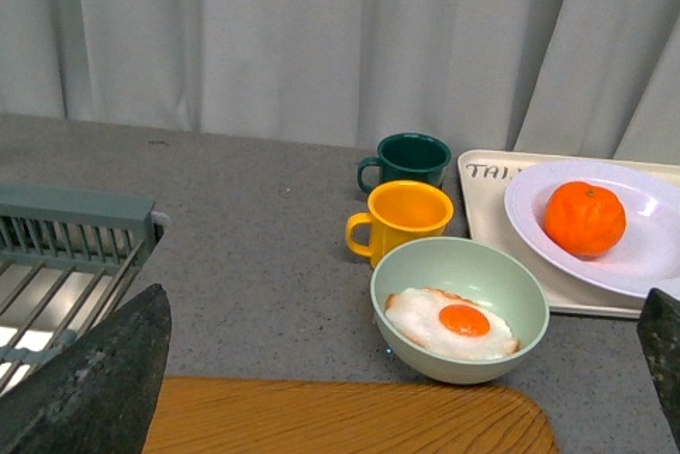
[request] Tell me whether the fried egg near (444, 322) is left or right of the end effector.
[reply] Right.
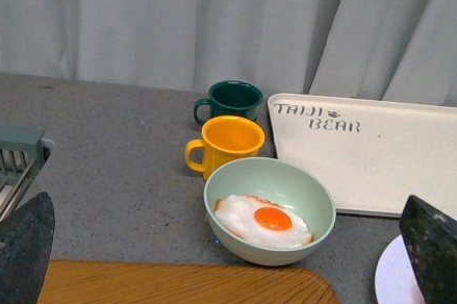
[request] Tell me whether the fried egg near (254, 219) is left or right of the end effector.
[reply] Right.
